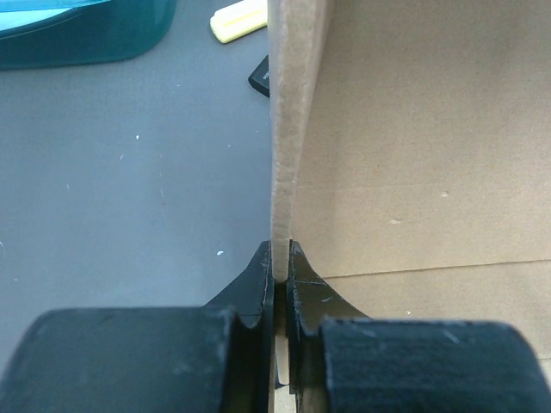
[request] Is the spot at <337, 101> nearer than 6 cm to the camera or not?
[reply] No.
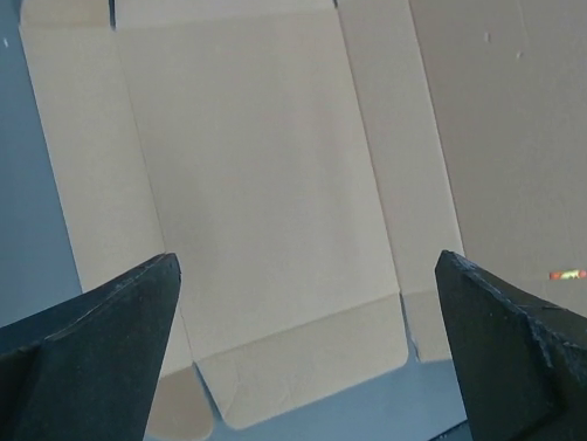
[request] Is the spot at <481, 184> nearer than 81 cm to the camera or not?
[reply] Yes.
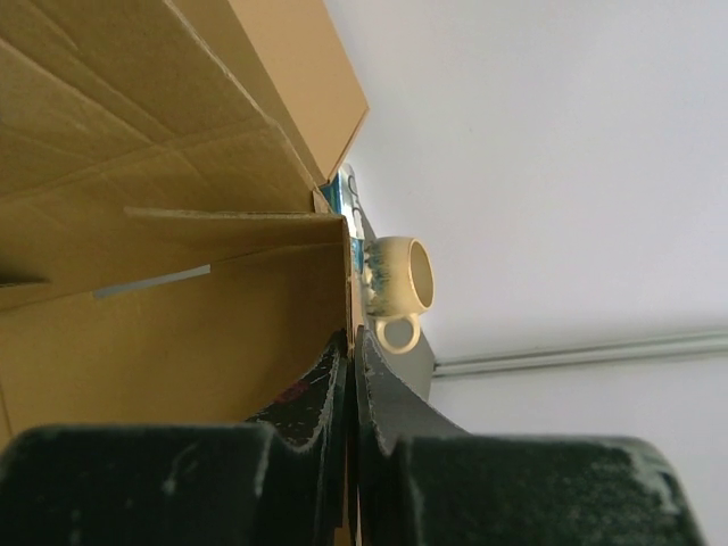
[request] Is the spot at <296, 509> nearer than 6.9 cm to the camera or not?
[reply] Yes.
